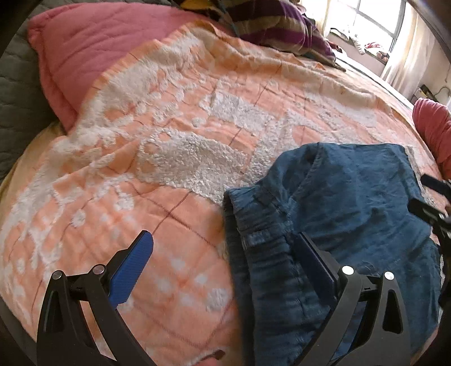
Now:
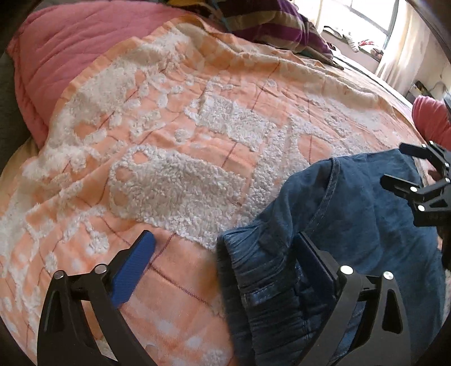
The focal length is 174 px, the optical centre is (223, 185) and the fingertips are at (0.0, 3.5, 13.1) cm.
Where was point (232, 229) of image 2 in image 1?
[235, 188]
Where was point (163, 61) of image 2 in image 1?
[180, 62]
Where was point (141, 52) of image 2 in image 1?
[162, 53]
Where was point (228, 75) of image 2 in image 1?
[235, 75]
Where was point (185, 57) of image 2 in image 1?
[198, 58]
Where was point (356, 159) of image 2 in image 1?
[342, 146]
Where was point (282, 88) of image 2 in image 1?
[282, 87]
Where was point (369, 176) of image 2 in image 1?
[354, 161]
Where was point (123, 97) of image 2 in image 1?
[147, 90]
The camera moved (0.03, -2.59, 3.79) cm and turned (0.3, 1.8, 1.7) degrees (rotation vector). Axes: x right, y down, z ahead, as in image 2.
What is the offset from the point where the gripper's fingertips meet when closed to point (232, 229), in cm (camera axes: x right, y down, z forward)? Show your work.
In image 1: (235, 188)
Lens distortion: small
With the camera's turn undone = (235, 188) rotated by (-0.3, -1.8, -1.7) degrees = (230, 189)
Shift in y = 189 - 229 = -40 px
Pixels from centre = 189 - 185 = 4 px
Depth = (focal length * move down - pixels from centre * move ahead) / shift = (174 * (-2.59) - 4 * 3.79) / (-40) = (-450.66 - 15.16) / (-40) = -465.82 / (-40) = 11.6 cm
Right of the camera = (x - centre x) * depth / focal length = (232 - 223) * 11.6 / 174 = 0.6 cm
Down from the camera = (y - centre y) * depth / focal length = (229 - 185) * 11.6 / 174 = 2.9 cm
From the fingertips = (right, down, depth) - fingertips = (0.6, 2.9, 11.6) - (0.0, 3.5, 13.1) = (0.6, -0.6, -1.5) cm
Between the fingers? yes
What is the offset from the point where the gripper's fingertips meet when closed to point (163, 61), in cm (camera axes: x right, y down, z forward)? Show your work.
In image 1: (180, 62)
Lens distortion: too large to triangulate
Depth by eye ≈ 19.1 cm
Right of the camera ≈ -8.7 cm
Down from the camera ≈ -17.8 cm
From the fingertips = (right, down, depth) - fingertips = (-8.7, -17.8, 19.1) - (0.0, 3.5, 13.1) = (-8.7, -21.3, 6.0) cm
Between the fingers? no
